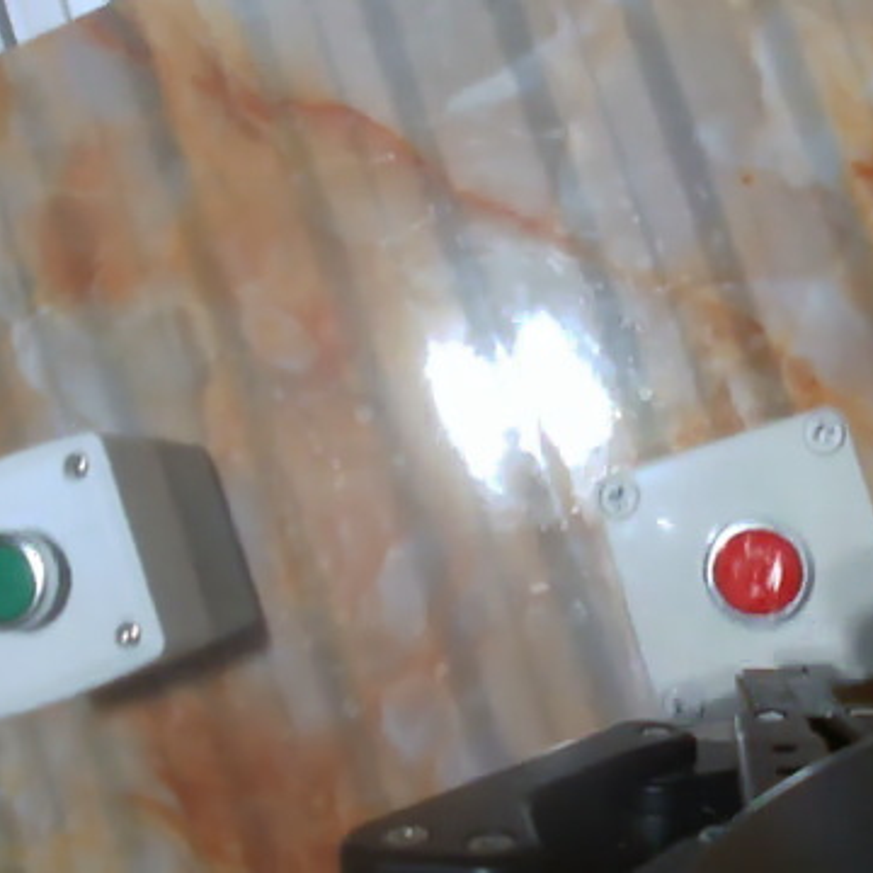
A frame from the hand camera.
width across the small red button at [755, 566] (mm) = 24
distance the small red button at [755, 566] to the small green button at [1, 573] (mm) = 218
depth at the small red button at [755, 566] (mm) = 293
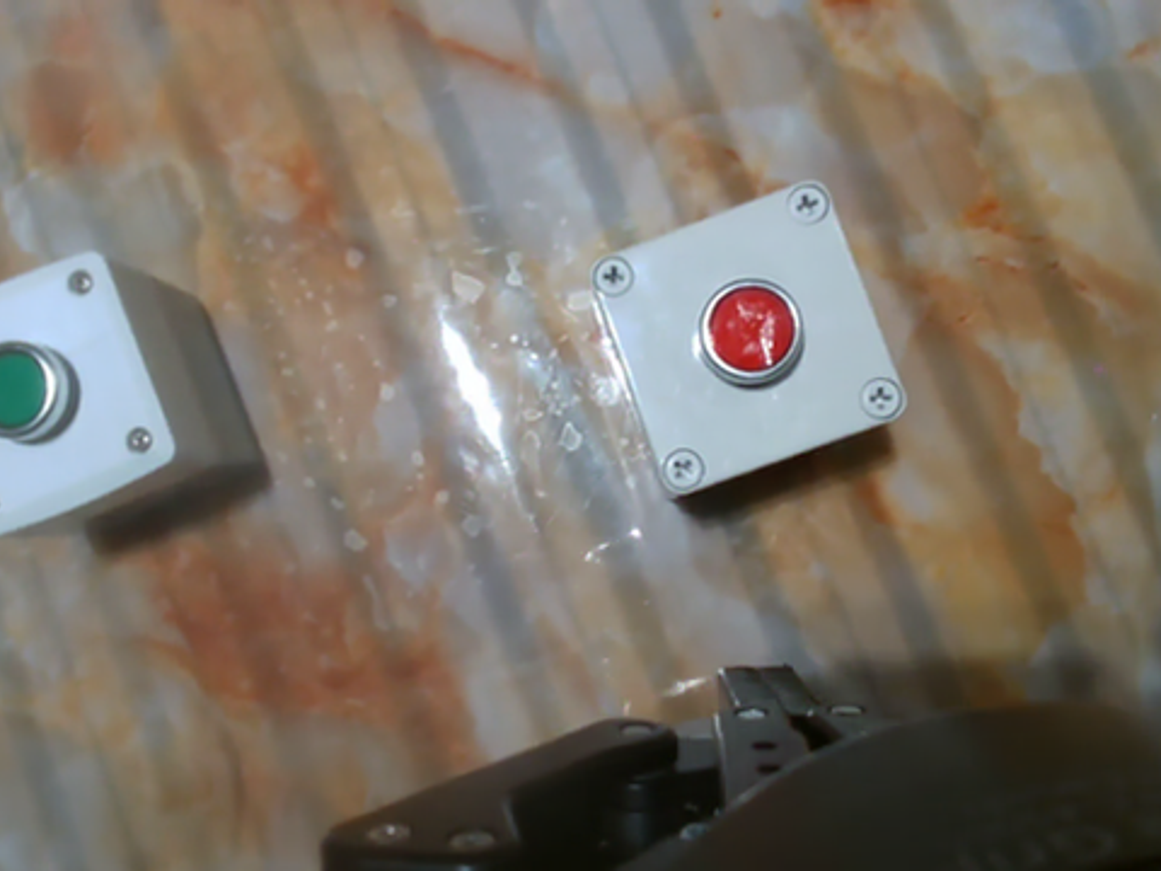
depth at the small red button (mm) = 304
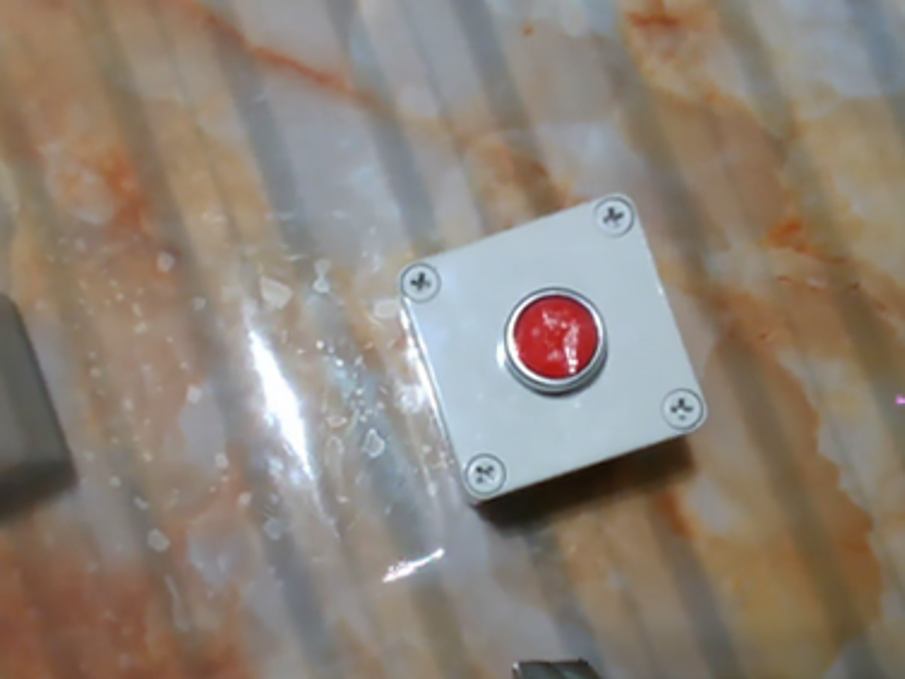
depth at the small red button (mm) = 306
